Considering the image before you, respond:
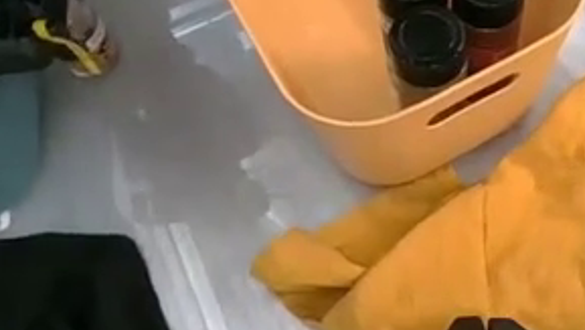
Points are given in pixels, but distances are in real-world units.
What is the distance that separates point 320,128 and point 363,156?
39 mm

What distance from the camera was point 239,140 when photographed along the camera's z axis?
49.8 centimetres

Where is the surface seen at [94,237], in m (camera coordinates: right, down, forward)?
(-0.130, 0.051, 0.477)

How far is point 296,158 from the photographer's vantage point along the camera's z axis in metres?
0.480

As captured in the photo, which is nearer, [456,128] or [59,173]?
[456,128]

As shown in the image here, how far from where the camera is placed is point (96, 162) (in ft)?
1.696

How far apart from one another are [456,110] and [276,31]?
20.2 centimetres

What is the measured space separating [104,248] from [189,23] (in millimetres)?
197

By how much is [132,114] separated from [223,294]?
0.164 meters

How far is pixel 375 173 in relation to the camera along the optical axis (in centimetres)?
41.3

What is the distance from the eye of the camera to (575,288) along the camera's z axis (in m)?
0.352

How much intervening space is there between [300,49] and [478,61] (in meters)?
0.156

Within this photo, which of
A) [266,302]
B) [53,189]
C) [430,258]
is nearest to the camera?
[430,258]

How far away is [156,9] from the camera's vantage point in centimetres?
57.3

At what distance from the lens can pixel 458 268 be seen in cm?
37.5

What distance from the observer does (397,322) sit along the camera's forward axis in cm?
36.9

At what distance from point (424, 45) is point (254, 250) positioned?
181 mm

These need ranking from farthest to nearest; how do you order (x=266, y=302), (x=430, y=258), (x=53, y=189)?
(x=53, y=189) → (x=266, y=302) → (x=430, y=258)

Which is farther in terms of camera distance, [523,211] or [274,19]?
[274,19]

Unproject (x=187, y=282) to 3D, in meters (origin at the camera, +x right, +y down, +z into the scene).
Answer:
(-0.068, 0.079, 0.456)

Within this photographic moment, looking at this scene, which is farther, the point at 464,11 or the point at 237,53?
the point at 237,53

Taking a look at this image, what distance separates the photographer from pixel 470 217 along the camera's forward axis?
39.4cm

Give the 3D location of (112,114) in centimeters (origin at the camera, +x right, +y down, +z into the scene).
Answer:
(-13.0, -3.6, 53.4)
